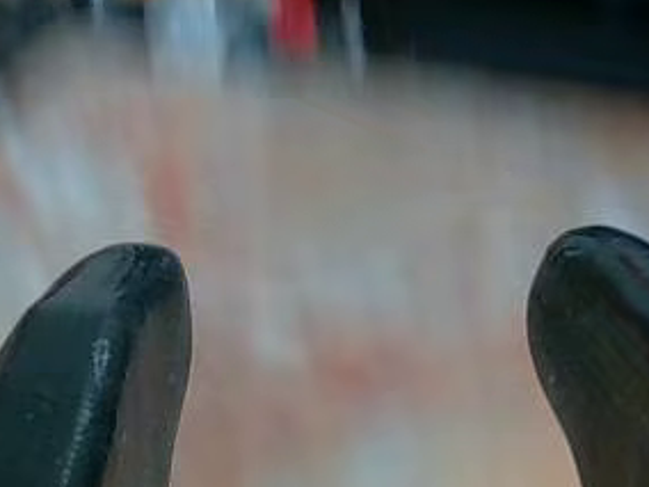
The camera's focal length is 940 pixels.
the point at (254, 321) camera range = 45.5 centimeters
the point at (291, 437)/the point at (85, 76) farther from lens = the point at (85, 76)
nearest to cam (the point at (62, 60)|the point at (446, 252)) = the point at (446, 252)
more distant: the point at (122, 222) or the point at (122, 252) = the point at (122, 222)
